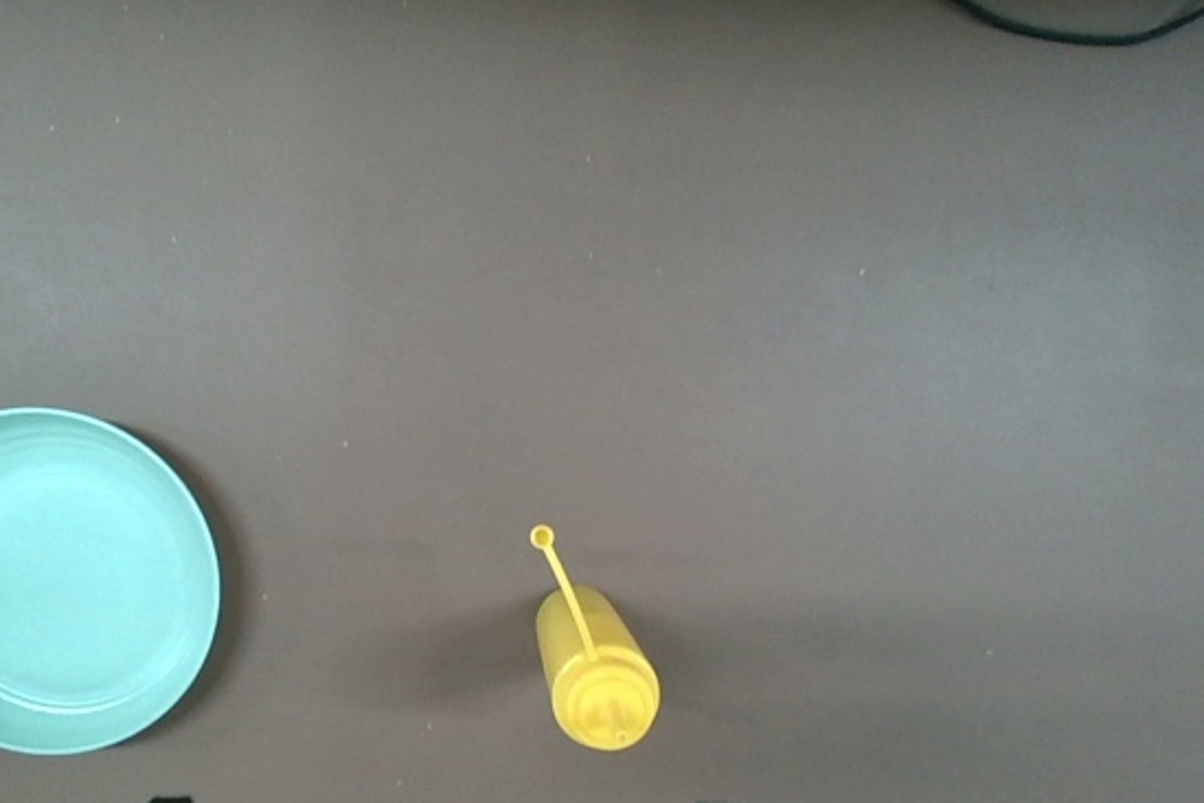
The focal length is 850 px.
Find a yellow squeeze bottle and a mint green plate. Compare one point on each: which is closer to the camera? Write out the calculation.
Yellow squeeze bottle: pixel (602, 679), depth ≈ 36.4 cm
Mint green plate: pixel (42, 569), depth ≈ 49.4 cm
Compare the depths: 36.4 < 49.4
Answer: yellow squeeze bottle
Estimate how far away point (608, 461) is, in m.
0.50
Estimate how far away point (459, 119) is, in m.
0.48
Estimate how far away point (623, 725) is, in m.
0.36
